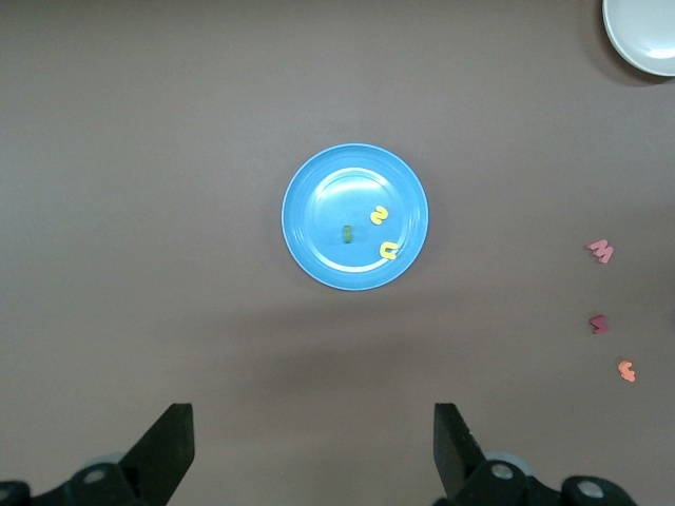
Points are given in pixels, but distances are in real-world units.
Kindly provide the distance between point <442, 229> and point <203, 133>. 35.9 cm.
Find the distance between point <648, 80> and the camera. 56.8 cm.
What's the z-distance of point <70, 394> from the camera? 59.4 cm.
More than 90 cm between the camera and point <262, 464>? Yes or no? No.
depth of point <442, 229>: 58.2 cm.
